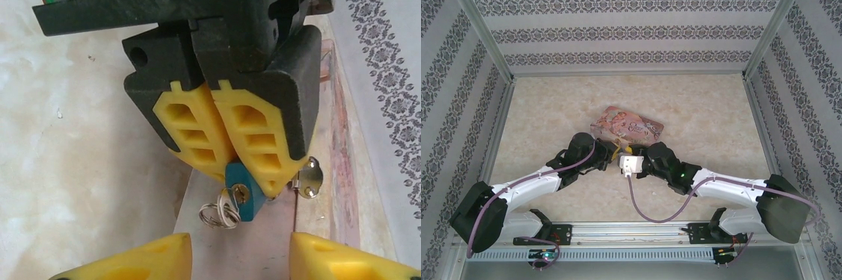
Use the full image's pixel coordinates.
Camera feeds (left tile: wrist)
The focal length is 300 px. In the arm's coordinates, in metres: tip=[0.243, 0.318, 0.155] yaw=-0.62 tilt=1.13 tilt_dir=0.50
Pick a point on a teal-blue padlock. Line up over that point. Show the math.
Teal-blue padlock: pixel (243, 192)
Spot straight below the gripper: (85, 272)
Error right in the picture ≈ 0.012 m
Error up in the picture ≈ 0.023 m
Picture right, in the arm's axes = (cos(yaw), sin(yaw)) = (cos(-0.62), sin(-0.62)) = (0.814, -0.581)
Picture up, in the arm's axes = (-sin(yaw), cos(yaw)) = (0.581, 0.814)
Move = error right * picture right + error up * picture up = 0.012 * (0.814, -0.581) + 0.023 * (0.581, 0.814) = (0.023, 0.012) m
Goal = tip + move = (0.243, 0.318) + (0.023, 0.012) = (0.266, 0.330) m
Length of the move = sqrt(0.023^2 + 0.012^2) = 0.026 m
Lined up already (within 0.02 m)? 0.026 >= 0.02, so no
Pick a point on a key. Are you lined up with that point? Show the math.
Key: pixel (227, 205)
Spot straight below the gripper: (85, 272)
Error right in the picture ≈ 0.010 m
Error up in the picture ≈ 0.019 m
Picture right, in the arm's axes = (cos(yaw), sin(yaw)) = (cos(-0.62), sin(-0.62)) = (0.814, -0.581)
Picture up, in the arm's axes = (-sin(yaw), cos(yaw)) = (0.581, 0.814)
Move = error right * picture right + error up * picture up = 0.010 * (0.814, -0.581) + 0.019 * (0.581, 0.814) = (0.019, 0.010) m
Goal = tip + move = (0.243, 0.318) + (0.019, 0.010) = (0.262, 0.328) m
Length of the move = sqrt(0.019^2 + 0.010^2) = 0.021 m
Lined up (within 0.02 m)? 0.021 >= 0.02, so no
